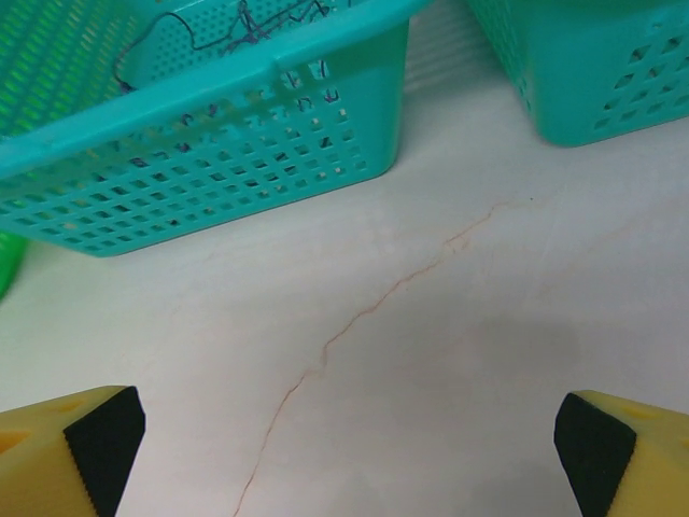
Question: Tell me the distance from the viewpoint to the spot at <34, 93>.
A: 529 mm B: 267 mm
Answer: B: 267 mm

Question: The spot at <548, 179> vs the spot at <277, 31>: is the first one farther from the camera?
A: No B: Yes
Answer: A: No

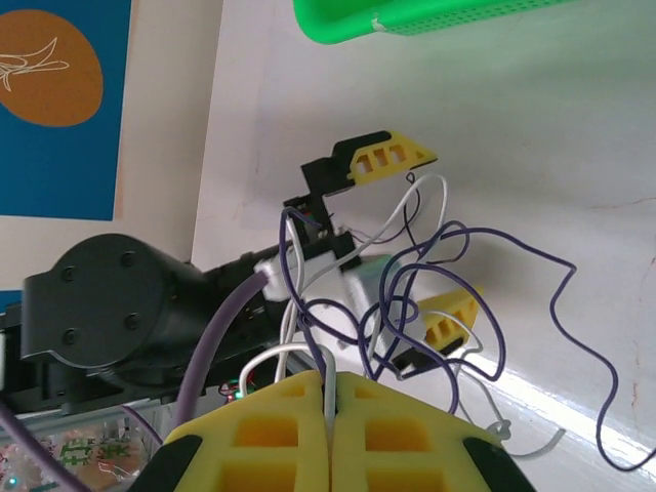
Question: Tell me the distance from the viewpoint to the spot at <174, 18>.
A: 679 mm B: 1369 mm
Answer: A: 679 mm

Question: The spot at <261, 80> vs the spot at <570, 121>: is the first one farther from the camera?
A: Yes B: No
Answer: A: Yes

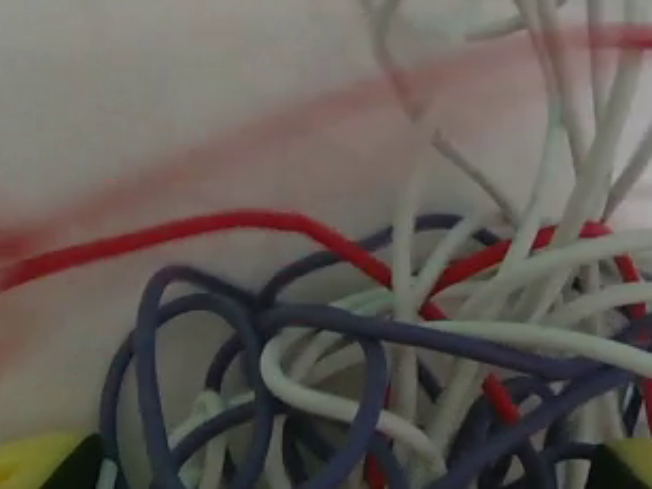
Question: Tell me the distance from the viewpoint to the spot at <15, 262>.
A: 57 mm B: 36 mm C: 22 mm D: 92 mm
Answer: D: 92 mm

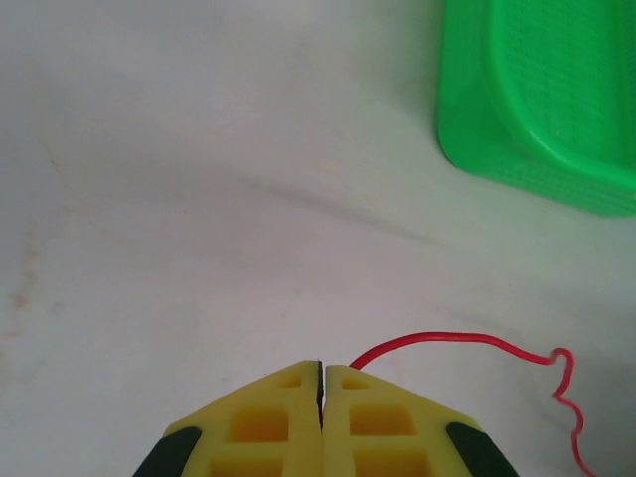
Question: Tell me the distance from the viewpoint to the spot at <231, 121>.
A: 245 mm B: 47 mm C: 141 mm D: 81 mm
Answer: A: 245 mm

